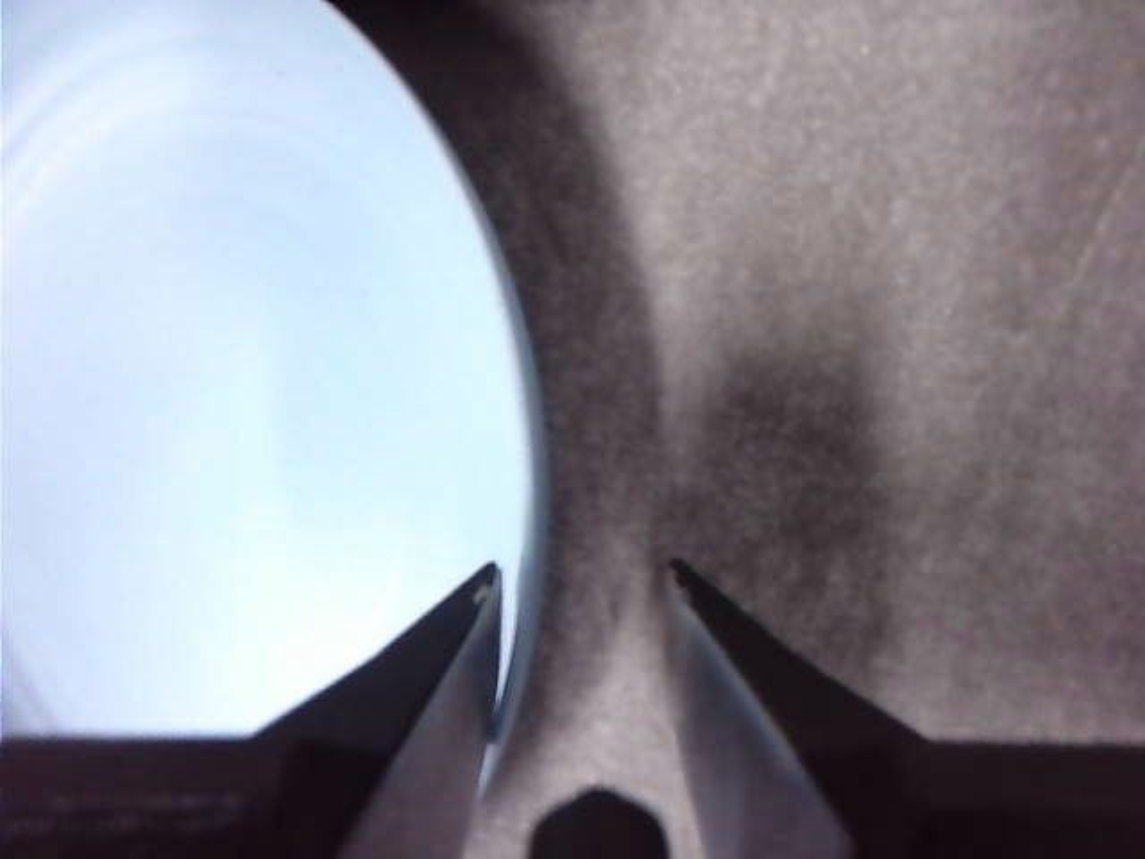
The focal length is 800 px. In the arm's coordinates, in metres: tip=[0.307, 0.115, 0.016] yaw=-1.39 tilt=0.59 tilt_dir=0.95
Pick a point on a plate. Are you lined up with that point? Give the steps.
Plate: at (233, 358)
Where the gripper would land: (617, 572)
Error right in the image ≈ -0.089 m
Error up in the image ≈ 0.042 m
Image right, in the arm's axes = (cos(yaw), sin(yaw)) = (cos(-1.39), sin(-1.39)) = (0.180, -0.984)
Image up, in the arm's axes = (-sin(yaw), cos(yaw)) = (0.984, 0.180)
Move = error right × image right + error up × image up = -0.089 × (0.180, -0.984) + 0.042 × (0.984, 0.180) = (0.025, 0.095) m
New position = tip + move = (0.307, 0.115) + (0.025, 0.095) = (0.332, 0.210) m
Length of the move = √(0.025² + 0.095²) = 0.098 m
Lined up (within 0.02 m)? 0.098 ≥ 0.02, so no
